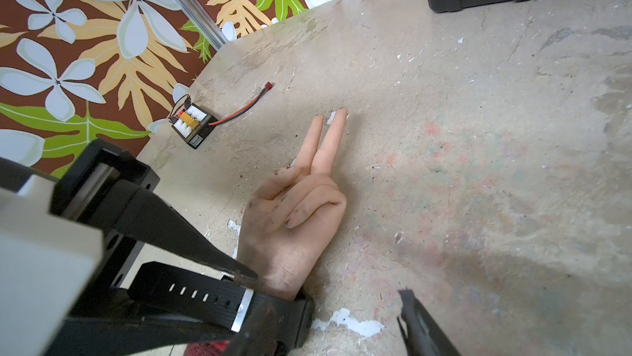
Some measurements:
**Question:** To point my fingers straight at the watch seen at (293, 318), up or down in my image? Tell me briefly.
**Answer:** Down from the camera's view.

**Question:** What's the remaining forward stroke to the watch seen at (293, 318)? (Unit: millimeters) Tell me briefly.
**Answer:** 41 mm from the fingertips.

**Question:** Relative to the gripper, is the watch seen at (293, 318) on the left?
**Answer:** yes

